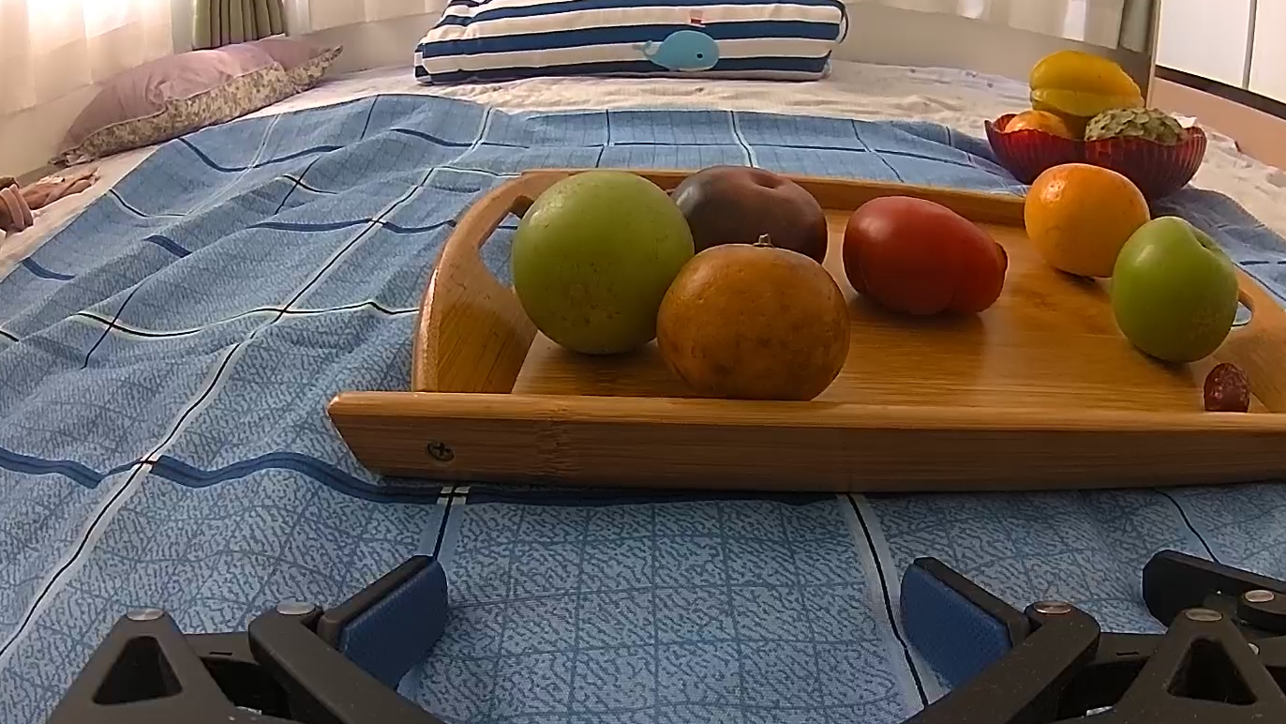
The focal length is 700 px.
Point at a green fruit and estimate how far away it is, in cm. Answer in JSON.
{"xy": [600, 245], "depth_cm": 20.5}
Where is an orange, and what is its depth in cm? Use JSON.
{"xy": [1084, 211], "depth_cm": 28.8}
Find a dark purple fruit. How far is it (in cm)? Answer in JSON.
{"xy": [725, 203], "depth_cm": 25.7}
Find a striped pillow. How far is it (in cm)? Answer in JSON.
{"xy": [585, 24], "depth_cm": 101.4}
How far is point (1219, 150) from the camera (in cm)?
89.2
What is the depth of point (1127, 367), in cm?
24.2
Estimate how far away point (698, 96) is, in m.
0.860
